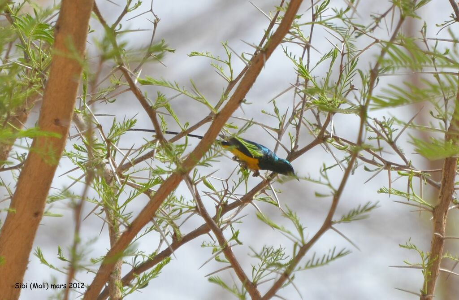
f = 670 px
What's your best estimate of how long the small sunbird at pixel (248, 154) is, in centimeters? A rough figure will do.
15 centimeters
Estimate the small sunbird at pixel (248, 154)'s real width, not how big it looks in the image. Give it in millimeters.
24 millimeters
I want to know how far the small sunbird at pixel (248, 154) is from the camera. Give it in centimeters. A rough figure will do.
61 centimeters
